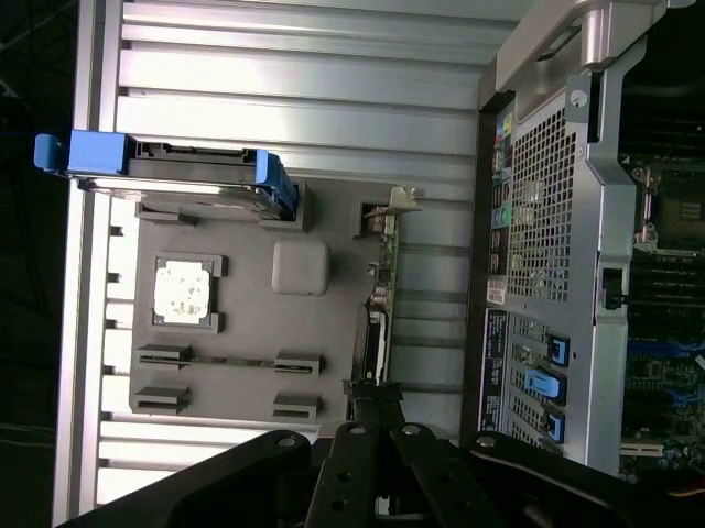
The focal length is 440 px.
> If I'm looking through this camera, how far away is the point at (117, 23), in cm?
Roughly 36.5 cm from the viewpoint.
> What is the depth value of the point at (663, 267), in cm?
About 35.5 cm from the camera.
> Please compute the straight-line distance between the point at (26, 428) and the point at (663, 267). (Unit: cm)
That's roughly 155.1 cm.
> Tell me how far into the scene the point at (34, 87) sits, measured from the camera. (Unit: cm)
Estimated at 122.8 cm.
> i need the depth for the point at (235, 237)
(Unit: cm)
That's 36.4 cm.
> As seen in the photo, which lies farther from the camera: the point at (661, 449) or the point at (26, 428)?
That would be the point at (26, 428).
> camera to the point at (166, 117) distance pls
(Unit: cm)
It's about 36.9 cm away.
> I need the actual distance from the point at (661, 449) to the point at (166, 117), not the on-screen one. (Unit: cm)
Estimated: 49.4 cm.
